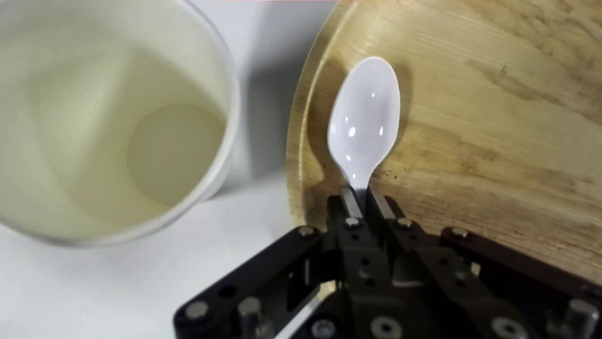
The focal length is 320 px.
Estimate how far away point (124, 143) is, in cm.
16.2
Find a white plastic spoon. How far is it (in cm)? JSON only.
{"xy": [365, 110], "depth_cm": 16.1}
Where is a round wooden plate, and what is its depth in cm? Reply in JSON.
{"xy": [493, 156], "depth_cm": 17.1}
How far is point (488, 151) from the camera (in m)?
0.17
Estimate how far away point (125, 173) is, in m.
0.16
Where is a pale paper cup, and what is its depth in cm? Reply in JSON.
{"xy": [170, 156], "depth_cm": 16.8}
